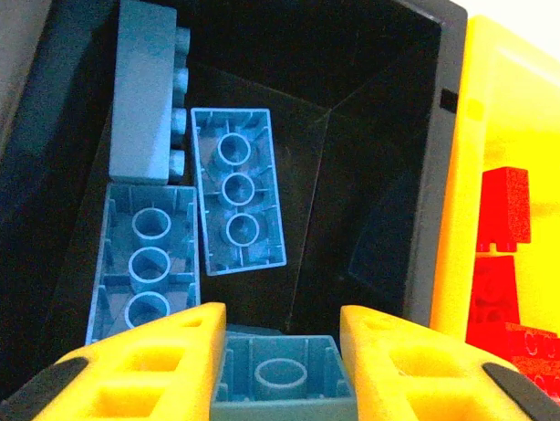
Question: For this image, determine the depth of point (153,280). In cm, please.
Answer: 11.5 cm

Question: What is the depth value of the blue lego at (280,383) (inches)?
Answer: 3.5 in

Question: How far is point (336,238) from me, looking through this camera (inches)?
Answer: 5.7 in

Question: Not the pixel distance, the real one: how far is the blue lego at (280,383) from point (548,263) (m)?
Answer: 0.163 m

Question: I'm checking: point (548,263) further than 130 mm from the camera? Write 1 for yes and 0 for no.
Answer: 1

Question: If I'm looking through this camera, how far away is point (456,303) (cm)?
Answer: 10.2 cm

